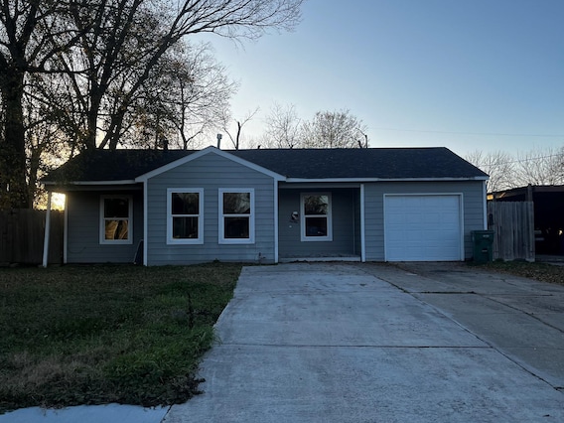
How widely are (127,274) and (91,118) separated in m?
4.41

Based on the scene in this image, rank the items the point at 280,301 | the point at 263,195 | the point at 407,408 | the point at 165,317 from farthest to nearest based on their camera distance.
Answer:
the point at 263,195
the point at 280,301
the point at 165,317
the point at 407,408

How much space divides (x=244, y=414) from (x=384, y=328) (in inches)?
119

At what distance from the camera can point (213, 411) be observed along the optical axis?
3615mm

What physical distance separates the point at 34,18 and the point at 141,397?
450 inches

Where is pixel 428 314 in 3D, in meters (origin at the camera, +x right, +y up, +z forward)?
(2.20, -1.54, 6.79)

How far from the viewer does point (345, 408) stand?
3659 millimetres

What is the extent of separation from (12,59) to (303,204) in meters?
9.33

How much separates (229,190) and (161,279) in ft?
14.0

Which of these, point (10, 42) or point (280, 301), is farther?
point (10, 42)

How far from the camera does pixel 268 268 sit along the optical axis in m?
12.8

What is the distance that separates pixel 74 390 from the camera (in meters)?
3.89

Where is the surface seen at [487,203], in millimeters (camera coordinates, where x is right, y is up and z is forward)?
(6749, 278, 14873)

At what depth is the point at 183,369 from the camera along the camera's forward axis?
4.33 m

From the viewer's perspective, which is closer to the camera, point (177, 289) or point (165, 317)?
point (165, 317)

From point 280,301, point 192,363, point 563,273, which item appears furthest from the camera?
point 563,273

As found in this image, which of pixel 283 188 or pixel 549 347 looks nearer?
pixel 549 347

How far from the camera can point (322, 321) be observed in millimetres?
6476

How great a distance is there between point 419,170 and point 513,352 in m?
10.5

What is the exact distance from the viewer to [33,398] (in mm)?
3770

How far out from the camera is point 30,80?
11.5 metres

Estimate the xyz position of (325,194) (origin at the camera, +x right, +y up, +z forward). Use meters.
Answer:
(1.52, 0.61, 16.01)

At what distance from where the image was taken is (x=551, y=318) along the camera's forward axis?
21.9 feet
